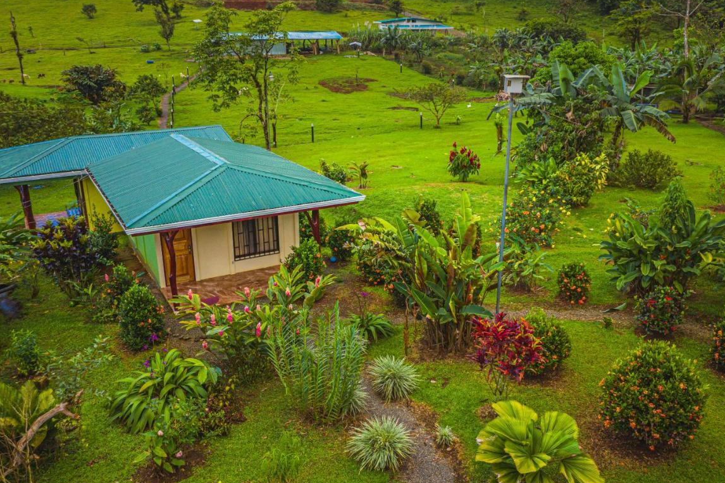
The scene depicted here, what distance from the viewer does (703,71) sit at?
30.5m

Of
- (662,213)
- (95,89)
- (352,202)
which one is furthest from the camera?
(95,89)

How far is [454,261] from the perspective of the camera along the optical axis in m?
9.10

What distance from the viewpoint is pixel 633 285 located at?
39.0 feet

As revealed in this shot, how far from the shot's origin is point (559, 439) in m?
6.18

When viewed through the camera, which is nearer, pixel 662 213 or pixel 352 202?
pixel 662 213

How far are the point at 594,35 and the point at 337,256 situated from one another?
7514 centimetres

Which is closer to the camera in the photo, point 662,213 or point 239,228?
point 662,213

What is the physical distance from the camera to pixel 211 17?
87.0 feet

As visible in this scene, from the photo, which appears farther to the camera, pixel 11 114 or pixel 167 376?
pixel 11 114

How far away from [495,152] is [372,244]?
749 inches

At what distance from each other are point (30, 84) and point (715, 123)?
5837cm

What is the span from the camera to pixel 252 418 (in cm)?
866

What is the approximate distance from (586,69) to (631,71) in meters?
10.7

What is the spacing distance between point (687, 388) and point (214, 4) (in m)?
28.2

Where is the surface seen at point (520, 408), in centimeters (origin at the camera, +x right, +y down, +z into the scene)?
(208, 220, 666)

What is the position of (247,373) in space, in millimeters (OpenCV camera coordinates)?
(-2176, 2478, 9530)

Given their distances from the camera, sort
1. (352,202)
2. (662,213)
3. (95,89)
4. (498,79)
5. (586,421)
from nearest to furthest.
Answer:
(586,421) < (662,213) < (352,202) < (95,89) < (498,79)

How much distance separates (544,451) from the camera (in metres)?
6.16

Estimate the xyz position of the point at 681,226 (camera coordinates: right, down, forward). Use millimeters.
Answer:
(6581, -316, 10338)

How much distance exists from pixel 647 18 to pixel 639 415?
202 feet

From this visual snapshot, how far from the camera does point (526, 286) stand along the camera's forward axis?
42.0ft

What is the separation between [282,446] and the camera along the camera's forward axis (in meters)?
7.65
